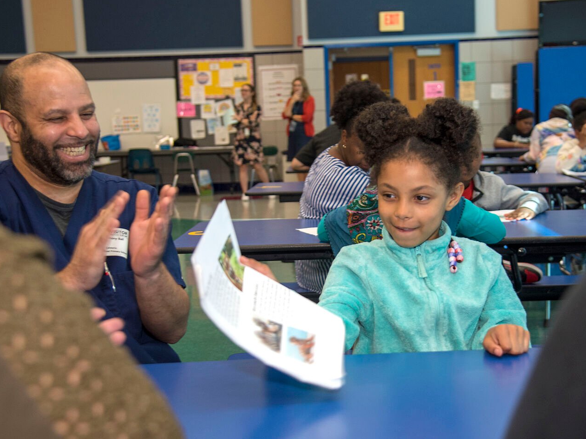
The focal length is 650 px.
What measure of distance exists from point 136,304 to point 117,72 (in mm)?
9890

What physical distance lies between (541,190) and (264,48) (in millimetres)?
6600

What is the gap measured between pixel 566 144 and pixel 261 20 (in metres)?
6.59

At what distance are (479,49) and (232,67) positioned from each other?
3.96 meters

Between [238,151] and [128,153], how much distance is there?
183cm

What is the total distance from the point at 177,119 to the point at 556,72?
6010 millimetres

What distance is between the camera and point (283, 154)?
10801mm

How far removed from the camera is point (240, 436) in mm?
947

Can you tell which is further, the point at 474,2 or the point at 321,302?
the point at 474,2

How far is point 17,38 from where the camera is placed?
10.9 m

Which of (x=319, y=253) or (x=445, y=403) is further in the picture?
(x=319, y=253)

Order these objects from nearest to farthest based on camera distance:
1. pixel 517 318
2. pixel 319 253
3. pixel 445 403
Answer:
1. pixel 445 403
2. pixel 517 318
3. pixel 319 253

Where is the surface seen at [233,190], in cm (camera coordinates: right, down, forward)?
(-98, -49, 1090)

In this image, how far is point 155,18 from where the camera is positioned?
1080cm

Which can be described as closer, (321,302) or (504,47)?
(321,302)

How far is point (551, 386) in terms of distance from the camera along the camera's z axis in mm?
469

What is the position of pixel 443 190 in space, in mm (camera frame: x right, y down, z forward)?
(408, -79, 1765)

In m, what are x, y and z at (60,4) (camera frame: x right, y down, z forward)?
(-3.79, -3.51, 10.78)

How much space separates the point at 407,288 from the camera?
1607 mm

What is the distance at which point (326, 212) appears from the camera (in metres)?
3.07

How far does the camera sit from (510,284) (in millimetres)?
1578

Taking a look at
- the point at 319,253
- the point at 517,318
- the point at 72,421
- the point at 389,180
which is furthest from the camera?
the point at 319,253

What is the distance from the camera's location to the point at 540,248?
264cm
